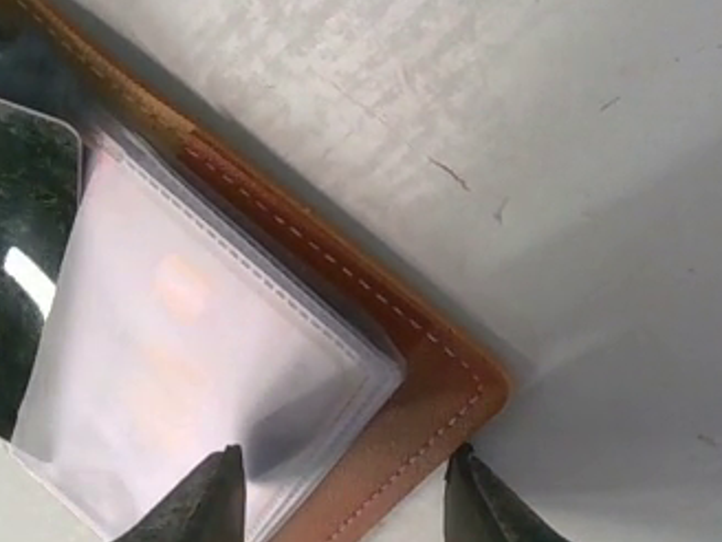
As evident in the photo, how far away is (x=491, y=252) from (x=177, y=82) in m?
0.049

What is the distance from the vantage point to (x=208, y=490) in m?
0.119

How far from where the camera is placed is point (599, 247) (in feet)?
0.385

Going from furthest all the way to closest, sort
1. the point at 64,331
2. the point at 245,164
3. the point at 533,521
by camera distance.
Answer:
1. the point at 64,331
2. the point at 245,164
3. the point at 533,521

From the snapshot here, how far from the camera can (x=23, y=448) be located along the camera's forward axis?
183 millimetres

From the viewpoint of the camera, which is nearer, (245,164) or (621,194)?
(621,194)

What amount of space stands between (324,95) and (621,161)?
3.8 centimetres

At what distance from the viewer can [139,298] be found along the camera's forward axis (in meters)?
0.147

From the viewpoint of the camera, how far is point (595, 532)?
142 mm

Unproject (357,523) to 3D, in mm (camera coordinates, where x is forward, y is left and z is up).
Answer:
(162, 1, -44)

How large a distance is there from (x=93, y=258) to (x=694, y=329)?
8.8 cm

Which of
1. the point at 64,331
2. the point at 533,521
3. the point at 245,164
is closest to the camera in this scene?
the point at 533,521

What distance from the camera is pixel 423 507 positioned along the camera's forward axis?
15.6cm

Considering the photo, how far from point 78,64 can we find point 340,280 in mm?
48

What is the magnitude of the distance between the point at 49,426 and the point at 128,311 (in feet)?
0.133

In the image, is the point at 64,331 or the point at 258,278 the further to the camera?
the point at 64,331

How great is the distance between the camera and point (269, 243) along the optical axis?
5.41 inches

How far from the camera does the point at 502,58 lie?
111mm

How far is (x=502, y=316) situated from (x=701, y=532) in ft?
0.140

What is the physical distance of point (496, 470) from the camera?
144mm

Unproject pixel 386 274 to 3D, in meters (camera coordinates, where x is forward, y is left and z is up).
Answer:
(0.134, -0.003, -0.001)

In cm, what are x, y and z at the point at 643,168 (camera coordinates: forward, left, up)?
(11.0, -3.2, 1.1)

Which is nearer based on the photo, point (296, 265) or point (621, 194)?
point (621, 194)
